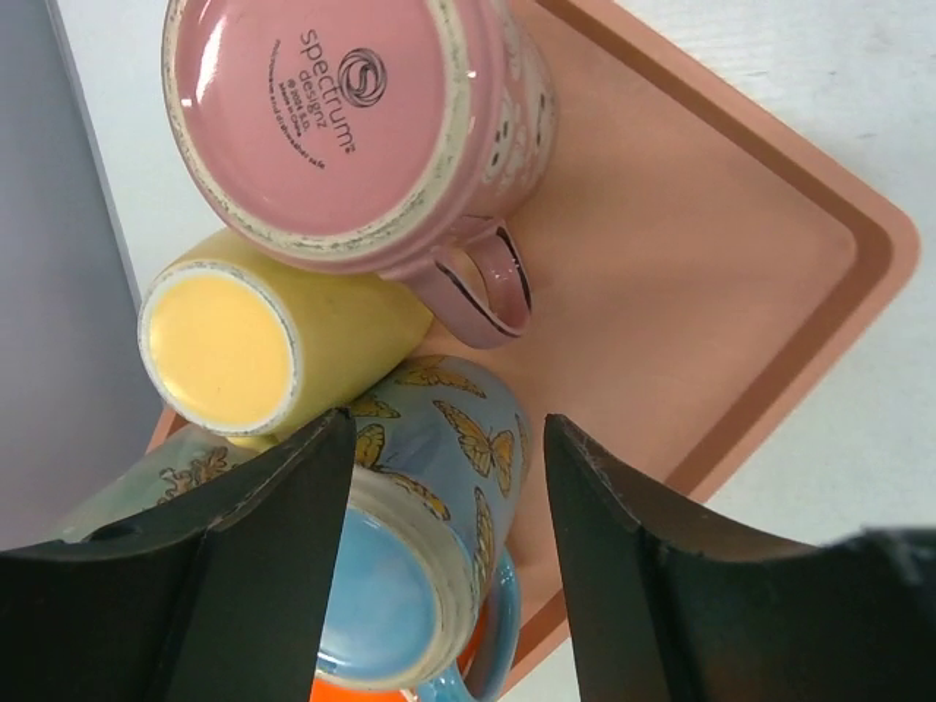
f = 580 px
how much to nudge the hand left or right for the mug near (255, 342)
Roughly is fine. 6 cm left
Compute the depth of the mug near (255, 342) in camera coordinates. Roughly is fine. 17 cm
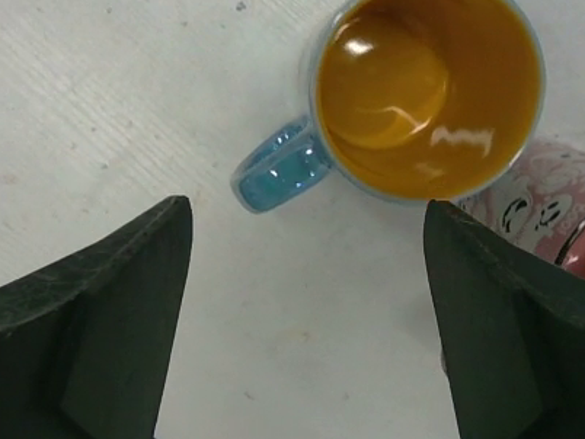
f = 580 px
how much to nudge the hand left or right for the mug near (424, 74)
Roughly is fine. 6 cm right
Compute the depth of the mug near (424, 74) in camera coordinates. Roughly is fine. 31 cm
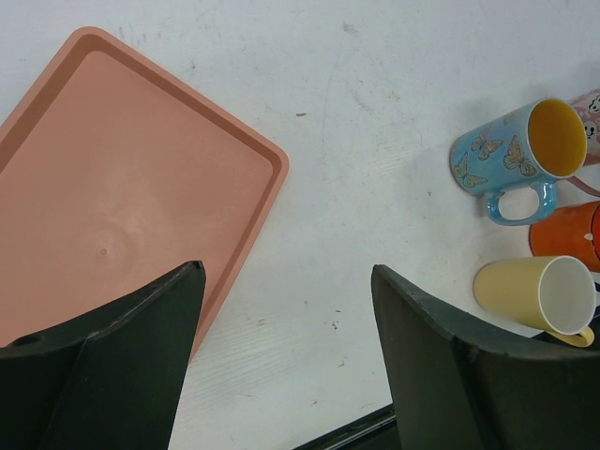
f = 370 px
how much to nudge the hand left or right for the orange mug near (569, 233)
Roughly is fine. 33 cm right
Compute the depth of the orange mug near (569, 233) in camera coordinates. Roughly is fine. 44 cm
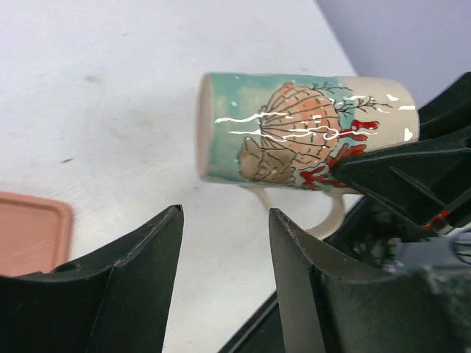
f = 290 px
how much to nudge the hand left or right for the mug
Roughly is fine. 3 cm right
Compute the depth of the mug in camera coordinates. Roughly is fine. 17 cm
